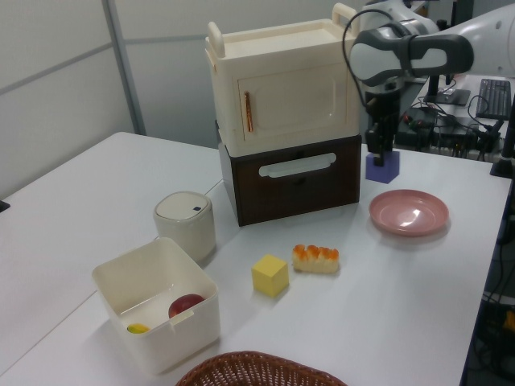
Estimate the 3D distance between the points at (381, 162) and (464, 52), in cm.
41.7
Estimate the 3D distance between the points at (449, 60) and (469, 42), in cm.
3.8
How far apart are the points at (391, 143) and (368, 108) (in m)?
0.12
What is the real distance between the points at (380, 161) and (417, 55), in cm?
35.8
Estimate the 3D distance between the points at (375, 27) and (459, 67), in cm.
26.3
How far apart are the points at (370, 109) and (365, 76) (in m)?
0.18
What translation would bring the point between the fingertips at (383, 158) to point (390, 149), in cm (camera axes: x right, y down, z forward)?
1.9, -2.3, 0.6
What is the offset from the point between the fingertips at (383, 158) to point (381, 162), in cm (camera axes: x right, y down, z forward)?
-1.1, 1.1, -2.9
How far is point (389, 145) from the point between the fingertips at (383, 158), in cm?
3.6
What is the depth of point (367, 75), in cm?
90.2
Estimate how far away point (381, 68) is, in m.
0.87
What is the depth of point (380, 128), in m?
1.08
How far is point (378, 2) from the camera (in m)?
0.96
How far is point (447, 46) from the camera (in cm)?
75.2
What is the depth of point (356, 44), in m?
0.90
